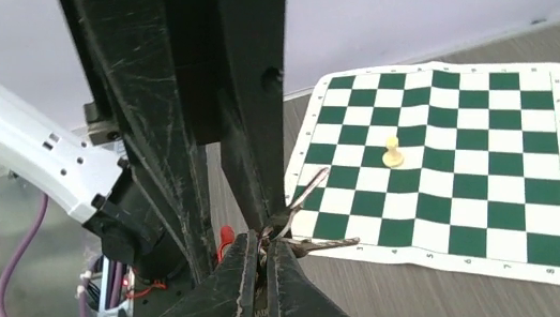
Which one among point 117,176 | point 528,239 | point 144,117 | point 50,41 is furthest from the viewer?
point 50,41

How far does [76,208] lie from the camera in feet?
1.328

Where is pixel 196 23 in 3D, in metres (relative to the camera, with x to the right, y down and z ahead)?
(-0.026, -0.042, 0.149)

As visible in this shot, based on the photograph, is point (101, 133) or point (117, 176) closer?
point (101, 133)

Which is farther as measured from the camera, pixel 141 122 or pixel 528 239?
pixel 528 239

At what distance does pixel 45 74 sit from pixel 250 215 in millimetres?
638

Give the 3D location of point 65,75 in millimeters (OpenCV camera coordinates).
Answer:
(-321, -124, 697)

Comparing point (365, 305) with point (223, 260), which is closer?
point (223, 260)

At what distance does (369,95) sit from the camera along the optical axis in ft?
2.188

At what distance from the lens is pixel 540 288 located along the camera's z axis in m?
0.432

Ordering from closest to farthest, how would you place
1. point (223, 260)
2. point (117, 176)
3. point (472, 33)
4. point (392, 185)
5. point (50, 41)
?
point (223, 260) → point (117, 176) → point (392, 185) → point (50, 41) → point (472, 33)

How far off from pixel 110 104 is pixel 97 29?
0.049 meters

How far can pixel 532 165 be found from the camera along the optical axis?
527mm

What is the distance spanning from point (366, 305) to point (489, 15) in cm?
53.1

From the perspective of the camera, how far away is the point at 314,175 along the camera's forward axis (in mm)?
589

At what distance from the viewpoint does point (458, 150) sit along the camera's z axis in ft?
1.851

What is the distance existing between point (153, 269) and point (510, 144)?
0.437 meters

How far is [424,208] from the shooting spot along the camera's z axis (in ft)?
1.701

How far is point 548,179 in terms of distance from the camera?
0.511 m

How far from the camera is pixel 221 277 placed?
0.103 meters

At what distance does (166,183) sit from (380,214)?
41.2cm

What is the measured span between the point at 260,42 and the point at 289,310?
0.087 metres

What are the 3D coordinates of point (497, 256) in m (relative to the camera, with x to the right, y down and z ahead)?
(0.218, 0.099, 0.461)
